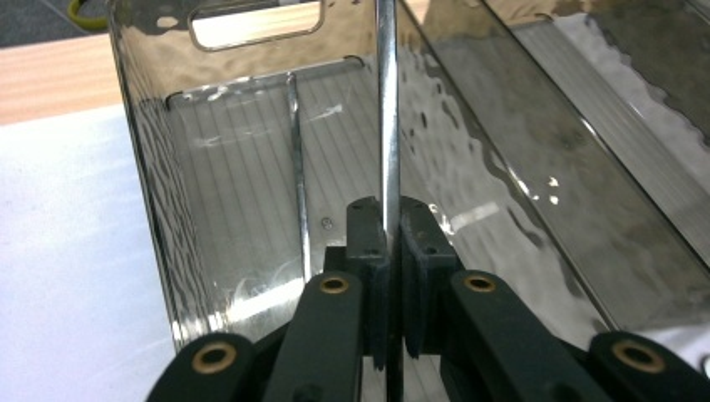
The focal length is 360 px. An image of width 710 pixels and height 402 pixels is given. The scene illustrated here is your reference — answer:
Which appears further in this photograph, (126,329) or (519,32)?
(519,32)

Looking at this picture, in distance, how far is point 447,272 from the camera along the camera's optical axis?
7.7 centimetres

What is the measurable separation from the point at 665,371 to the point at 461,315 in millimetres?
29

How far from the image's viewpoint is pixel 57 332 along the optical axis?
18.2 centimetres

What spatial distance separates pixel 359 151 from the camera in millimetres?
250

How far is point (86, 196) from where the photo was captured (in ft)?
0.702

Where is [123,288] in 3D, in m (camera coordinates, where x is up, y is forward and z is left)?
(-0.047, 0.194, 0.125)

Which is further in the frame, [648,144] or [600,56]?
[600,56]

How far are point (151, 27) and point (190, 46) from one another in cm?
2.4

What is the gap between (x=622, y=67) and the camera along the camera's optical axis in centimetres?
30.2

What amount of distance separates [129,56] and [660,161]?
371mm

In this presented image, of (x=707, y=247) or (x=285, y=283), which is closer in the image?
(x=285, y=283)

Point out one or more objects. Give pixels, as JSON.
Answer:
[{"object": "chopstick", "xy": [385, 108]}]

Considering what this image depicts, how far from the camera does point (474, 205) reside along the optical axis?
202 millimetres

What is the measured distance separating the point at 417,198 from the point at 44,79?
0.870ft

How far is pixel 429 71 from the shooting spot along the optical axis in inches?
8.06

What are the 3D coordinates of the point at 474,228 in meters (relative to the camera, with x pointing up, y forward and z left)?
(-0.015, 0.207, -0.068)

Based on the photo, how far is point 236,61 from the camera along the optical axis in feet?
0.831
